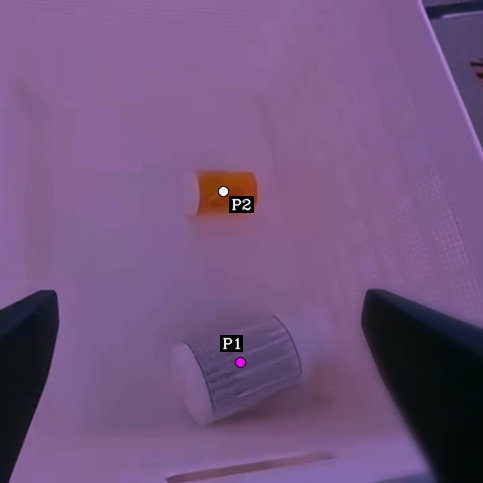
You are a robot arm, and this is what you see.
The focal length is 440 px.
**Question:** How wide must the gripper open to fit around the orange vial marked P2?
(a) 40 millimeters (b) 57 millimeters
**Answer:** (a) 40 millimeters

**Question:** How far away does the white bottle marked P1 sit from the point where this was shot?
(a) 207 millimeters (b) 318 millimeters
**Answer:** (b) 318 millimeters

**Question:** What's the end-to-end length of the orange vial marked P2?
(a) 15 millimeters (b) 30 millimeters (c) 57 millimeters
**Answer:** (c) 57 millimeters

